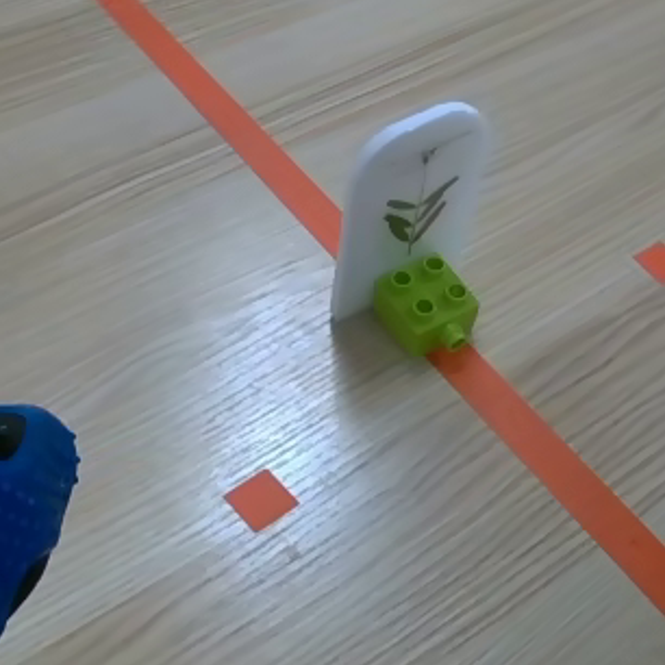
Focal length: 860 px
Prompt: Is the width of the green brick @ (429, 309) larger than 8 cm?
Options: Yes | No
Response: No

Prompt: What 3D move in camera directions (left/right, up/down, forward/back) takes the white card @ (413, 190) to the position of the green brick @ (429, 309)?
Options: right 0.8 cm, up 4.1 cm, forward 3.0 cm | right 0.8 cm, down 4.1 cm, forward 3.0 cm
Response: right 0.8 cm, down 4.1 cm, forward 3.0 cm

